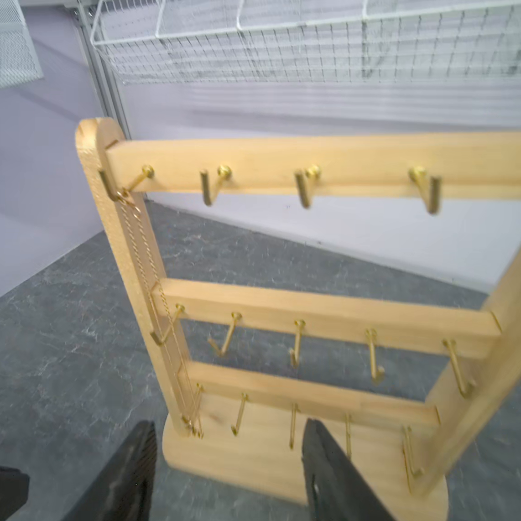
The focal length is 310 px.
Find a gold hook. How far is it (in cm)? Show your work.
Pixel: (429, 185)
Endpoints: (419, 166), (440, 205)
Span in the image = sqrt((440 - 419)**2 + (205 - 166)**2) = 44 px
Physical span ~ 1.6 cm
Distance from the camera = focal length * physical span / span in the image = 310 * 1.6 / 44 = 11.3 cm
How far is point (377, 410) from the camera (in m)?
0.222
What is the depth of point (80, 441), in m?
0.325
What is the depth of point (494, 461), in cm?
27.0
